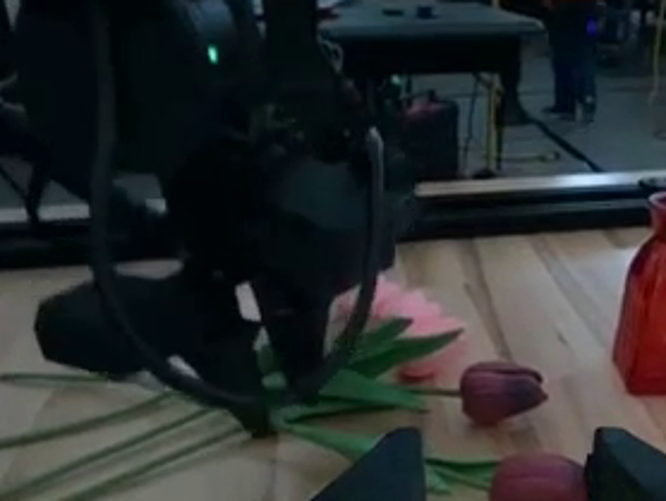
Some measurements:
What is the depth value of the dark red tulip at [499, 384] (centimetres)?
41.5 cm.
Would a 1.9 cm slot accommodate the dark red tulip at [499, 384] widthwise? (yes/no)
No.
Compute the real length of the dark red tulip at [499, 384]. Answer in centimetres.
4.5 cm.
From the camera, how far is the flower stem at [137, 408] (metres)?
0.450 m.
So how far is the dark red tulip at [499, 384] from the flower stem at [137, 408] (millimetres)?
210 mm.
